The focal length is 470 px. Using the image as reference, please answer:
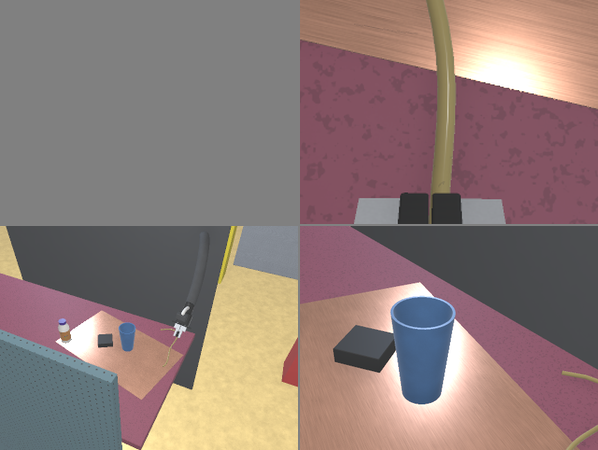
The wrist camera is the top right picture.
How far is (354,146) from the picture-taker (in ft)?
0.459

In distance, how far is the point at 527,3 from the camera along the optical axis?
15.3 cm

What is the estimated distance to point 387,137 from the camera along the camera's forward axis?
0.141 meters

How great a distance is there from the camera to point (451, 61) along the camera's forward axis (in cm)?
14.1

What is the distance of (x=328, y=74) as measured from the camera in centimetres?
14.2
